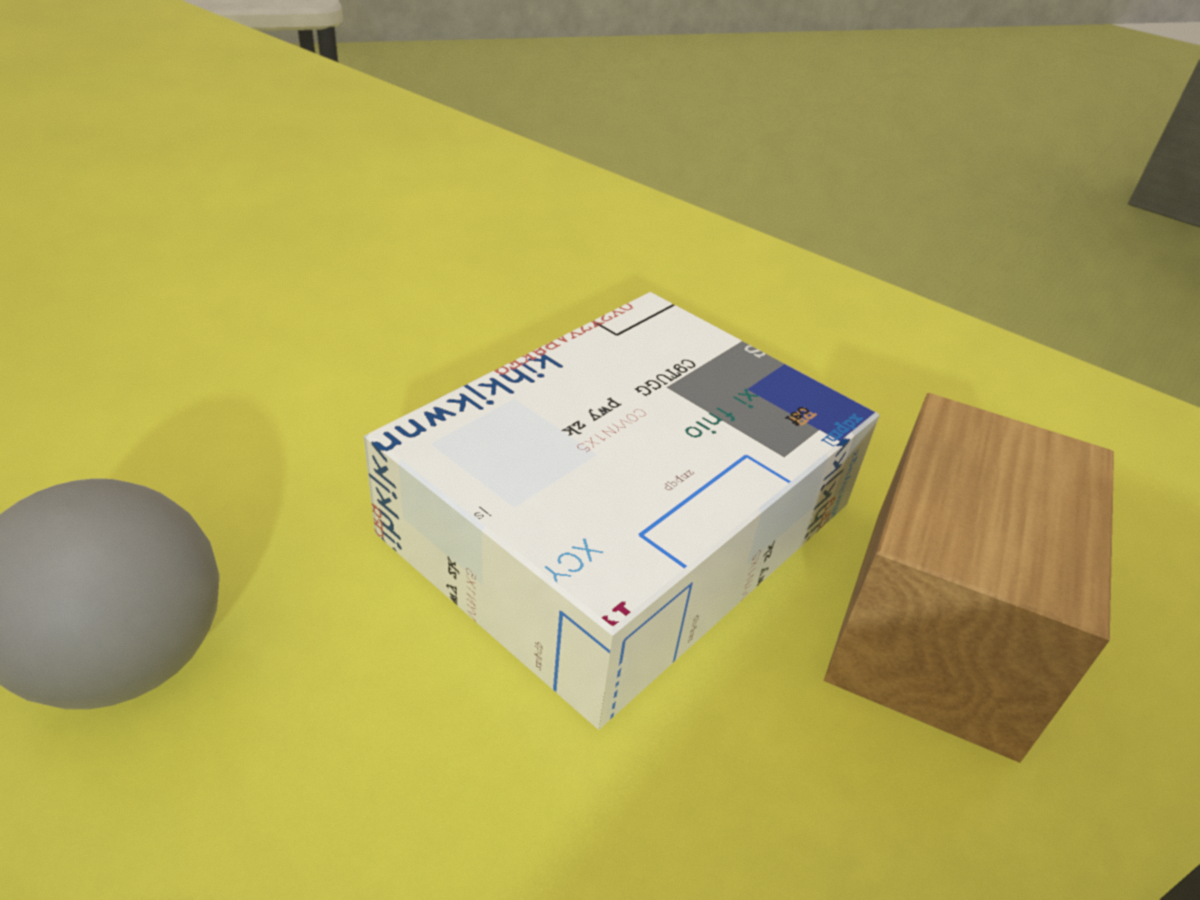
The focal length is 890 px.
Compute the depth of the ball seen at column 100, row 593 in camera coordinates.
=> about 13.9 centimetres
Judging from the image, how far is the ball seen at column 100, row 593 from pixel column 750, row 461?
=> about 12.0 centimetres
Estimate the camera's range to the box seen at column 615, row 492.
=> about 17.2 centimetres
Estimate the camera's range to pixel column 379, row 442.
=> about 17.8 centimetres
Report the depth value at pixel column 1056, row 503.
=> about 16.7 centimetres
Estimate depth: pixel column 837, row 604.
=> about 19.5 centimetres
Can you tell how far the block seen at column 982, row 578 is from the camera?
=> about 15.1 centimetres
What's the camera's distance to pixel column 850, row 644?
=> about 16.9 centimetres
